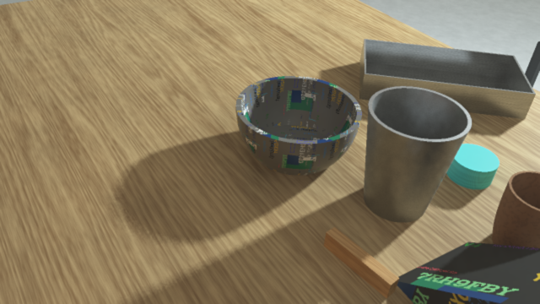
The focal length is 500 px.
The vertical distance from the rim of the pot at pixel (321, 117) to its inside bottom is 50mm.
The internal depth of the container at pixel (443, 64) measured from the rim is 33mm.
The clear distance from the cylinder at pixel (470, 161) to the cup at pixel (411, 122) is 40mm.
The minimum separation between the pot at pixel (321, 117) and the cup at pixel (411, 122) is 20mm.
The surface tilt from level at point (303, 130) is 2°.
